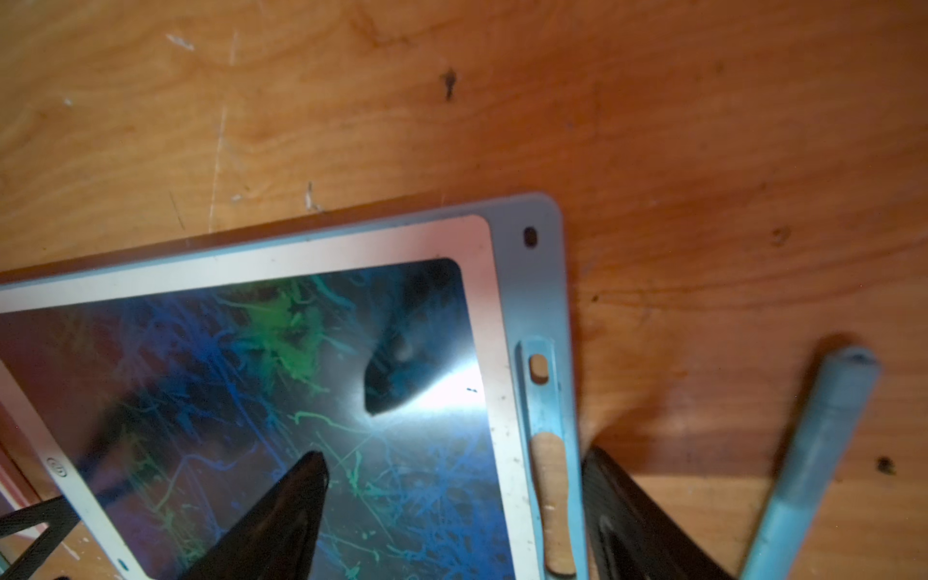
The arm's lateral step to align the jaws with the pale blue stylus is 8.5 centimetres right.
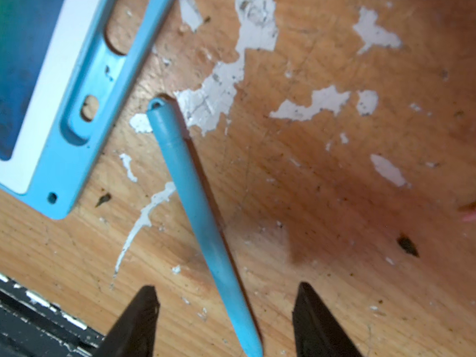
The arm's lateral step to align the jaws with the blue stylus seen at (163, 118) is 2.0 centimetres left.
